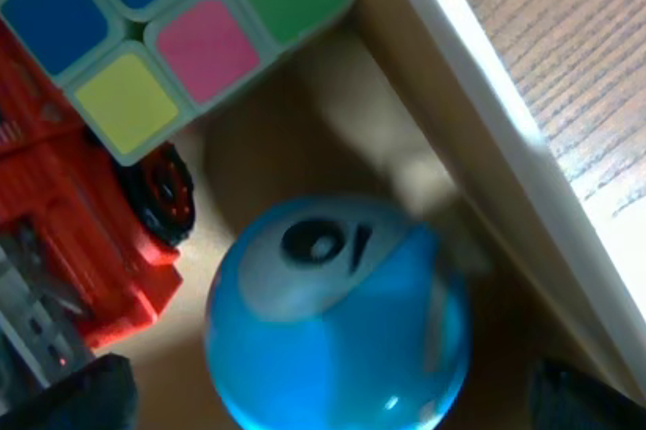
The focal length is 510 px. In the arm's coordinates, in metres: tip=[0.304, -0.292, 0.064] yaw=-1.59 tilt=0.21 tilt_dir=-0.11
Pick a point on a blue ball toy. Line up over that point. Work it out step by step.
Blue ball toy: at (338, 344)
Where the gripper would land: (320, 347)
Gap right in the image ≈ 0.004 m
Gap up in the image ≈ 0.000 m
Image right, in the arm's axes = (cos(yaw), sin(yaw)) = (cos(-1.59), sin(-1.59)) = (-0.019, -1.000)
Image up, in the arm's axes = (-sin(yaw), cos(yaw)) = (1.000, -0.019)
Move = gap right × image right + gap up × image up = 0.004 × (-0.019, -1.000) + 0.000 × (1.000, -0.019) = (0.000, -0.004) m
New position = tip + move = (0.304, -0.292) + (0.000, -0.004) = (0.304, -0.296) m
Distance to move = √(0.000² + (-0.004)²) = 0.004 m
Lined up to begin with (within 0.02 m)? 0.004 < 0.02, so yes
